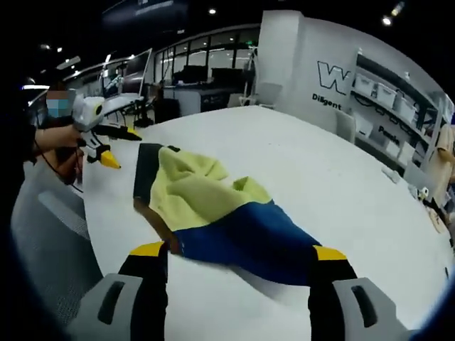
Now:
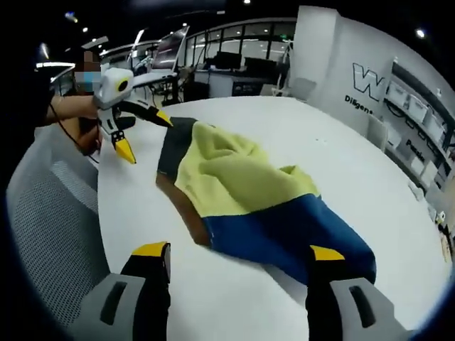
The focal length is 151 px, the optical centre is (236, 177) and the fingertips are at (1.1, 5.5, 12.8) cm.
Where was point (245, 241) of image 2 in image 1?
[210, 247]
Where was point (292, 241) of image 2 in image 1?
[246, 243]
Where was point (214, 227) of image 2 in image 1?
[183, 239]
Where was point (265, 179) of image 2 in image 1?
[216, 194]
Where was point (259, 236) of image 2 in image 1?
[221, 243]
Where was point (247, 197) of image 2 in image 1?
[206, 211]
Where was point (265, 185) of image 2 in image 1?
[217, 199]
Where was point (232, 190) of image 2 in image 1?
[194, 206]
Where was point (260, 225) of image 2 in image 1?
[220, 233]
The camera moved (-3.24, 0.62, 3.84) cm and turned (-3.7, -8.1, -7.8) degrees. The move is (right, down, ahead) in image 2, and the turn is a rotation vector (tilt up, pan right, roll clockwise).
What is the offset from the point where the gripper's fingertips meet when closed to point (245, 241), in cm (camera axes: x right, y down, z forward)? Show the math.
Match in image 1: (210, 247)
Lens distortion: too large to triangulate
Depth ~ 16.1 cm
Right of the camera ~ 1.1 cm
Down from the camera ~ 7.2 cm
Offset = (right, down, depth) - fingertips = (1.1, 7.2, 16.1) - (1.1, 5.5, 12.8) = (0.0, 1.7, 3.3) cm
Would closing now pinch that exact spot? no
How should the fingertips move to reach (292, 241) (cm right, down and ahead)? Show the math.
Match in image 1: (246, 243)
Lens distortion: too large to triangulate
Depth ~ 14.1 cm
Right of the camera ~ 6.0 cm
Down from the camera ~ 6.7 cm
Offset = (right, down, depth) - fingertips = (6.0, 6.7, 14.1) - (1.1, 5.5, 12.8) = (4.9, 1.2, 1.3) cm
Would closing now pinch that exact spot? maybe
